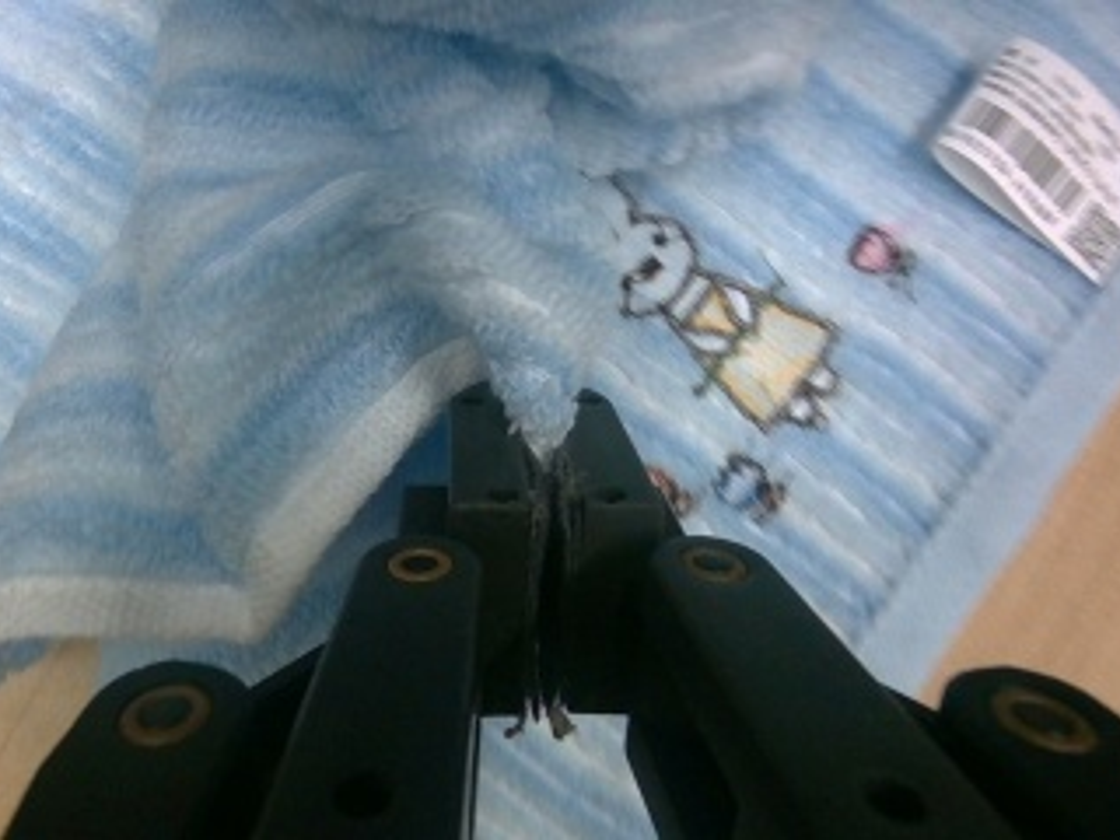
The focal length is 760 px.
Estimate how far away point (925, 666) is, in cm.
13.4
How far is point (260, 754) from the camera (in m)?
0.061
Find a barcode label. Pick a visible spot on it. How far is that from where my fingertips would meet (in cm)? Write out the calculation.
Where the fingertips would meet: at (516, 470), depth ≈ 11.4 cm
Barcode label: at (1051, 159), depth ≈ 14.1 cm
Ahead = object depth − fingertip depth = 14.1 − 11.4 = 2.7 cm
Right of the fingertips ≈ 10.3 cm
Down from the fingertips ≈ -5.6 cm
Straight-line distance = √(ahead² + right² + down²) = √(2.7² + 10.3² + (-5.6)²) = 12.0 cm
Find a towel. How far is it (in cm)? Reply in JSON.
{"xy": [288, 264], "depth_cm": 11.7}
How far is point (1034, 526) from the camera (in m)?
0.136
